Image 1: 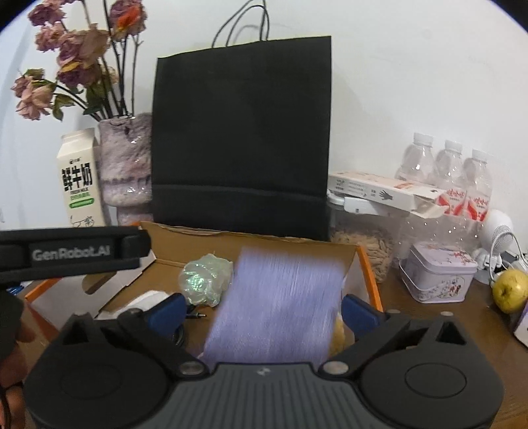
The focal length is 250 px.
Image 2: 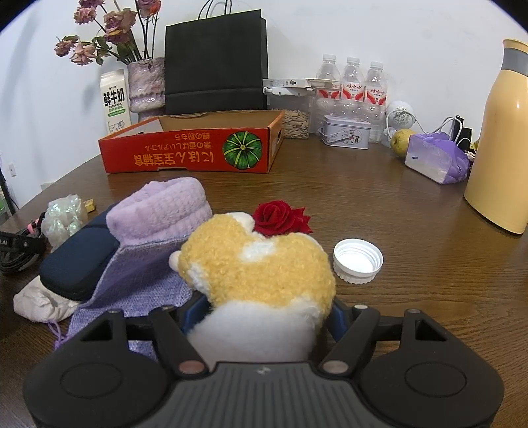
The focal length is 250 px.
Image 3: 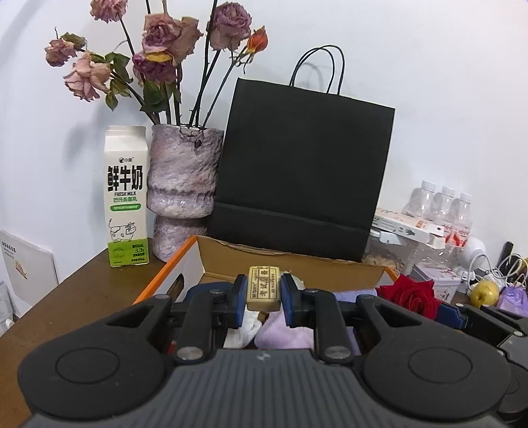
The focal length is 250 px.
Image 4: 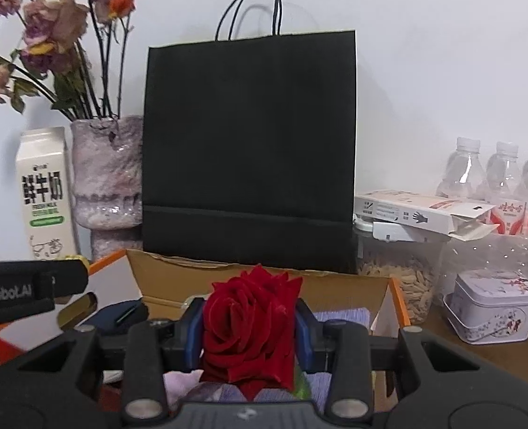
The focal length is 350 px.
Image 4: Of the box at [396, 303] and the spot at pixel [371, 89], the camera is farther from the spot at pixel [371, 89].
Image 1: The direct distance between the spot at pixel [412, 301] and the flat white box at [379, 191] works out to sixteen centimetres.
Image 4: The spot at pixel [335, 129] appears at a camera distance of thirty-four centimetres.
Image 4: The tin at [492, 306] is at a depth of thirty-one centimetres.
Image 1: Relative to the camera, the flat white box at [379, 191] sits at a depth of twenty-six centimetres.
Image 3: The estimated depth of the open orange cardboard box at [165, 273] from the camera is twenty-seven centimetres.
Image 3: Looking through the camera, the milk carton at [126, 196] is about thirty-five centimetres away.
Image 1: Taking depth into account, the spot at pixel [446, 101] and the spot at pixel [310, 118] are twenty-eight centimetres apart.
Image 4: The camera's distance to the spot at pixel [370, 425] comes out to five centimetres.
